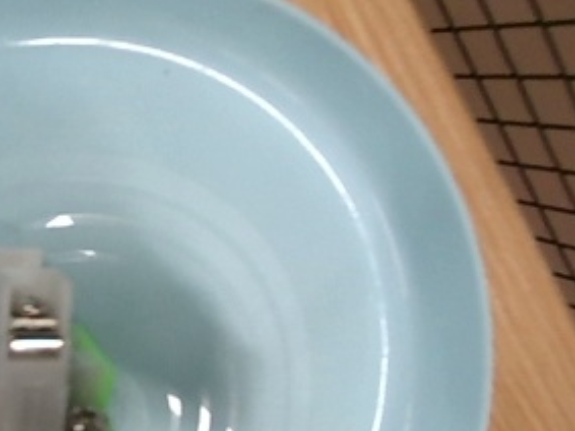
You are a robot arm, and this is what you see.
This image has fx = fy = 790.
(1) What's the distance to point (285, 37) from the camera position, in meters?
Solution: It's 0.146 m away.
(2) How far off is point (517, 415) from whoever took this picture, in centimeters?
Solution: I'd say 22.5 cm.
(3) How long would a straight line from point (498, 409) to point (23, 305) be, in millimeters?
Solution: That's roughly 147 mm.
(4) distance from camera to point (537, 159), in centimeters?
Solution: The depth is 19.4 cm.
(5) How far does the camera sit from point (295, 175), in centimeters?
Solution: Roughly 16.4 cm.
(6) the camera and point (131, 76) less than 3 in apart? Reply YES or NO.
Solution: NO
